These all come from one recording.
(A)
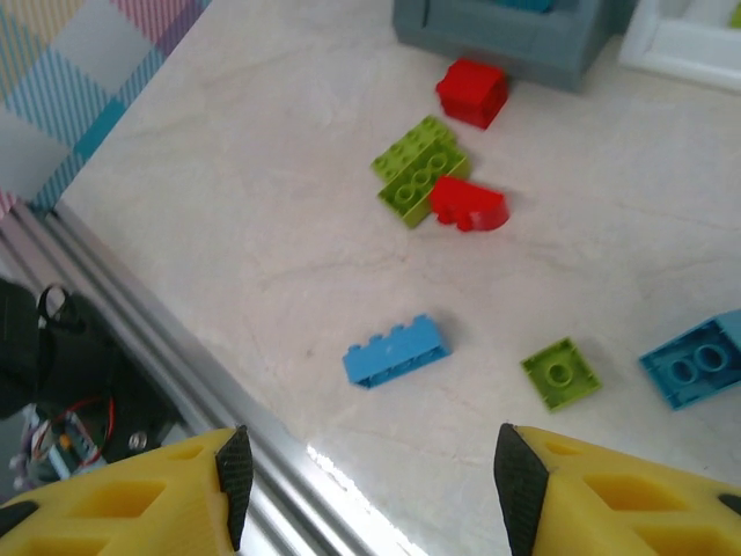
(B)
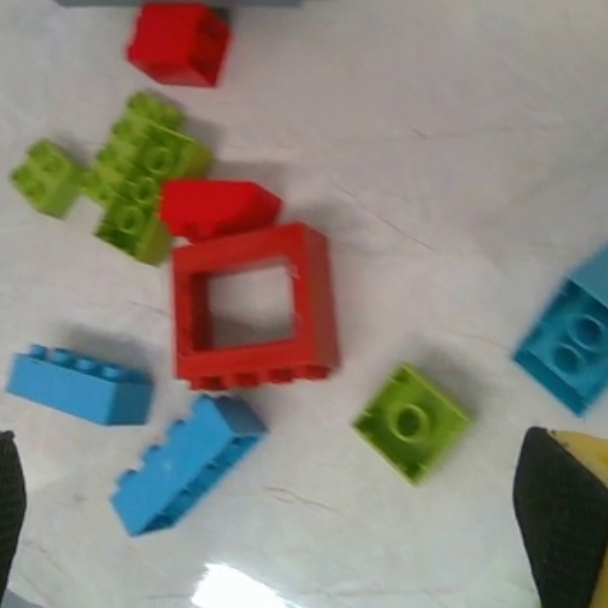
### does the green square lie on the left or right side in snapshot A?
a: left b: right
b

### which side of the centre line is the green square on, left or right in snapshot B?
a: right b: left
b

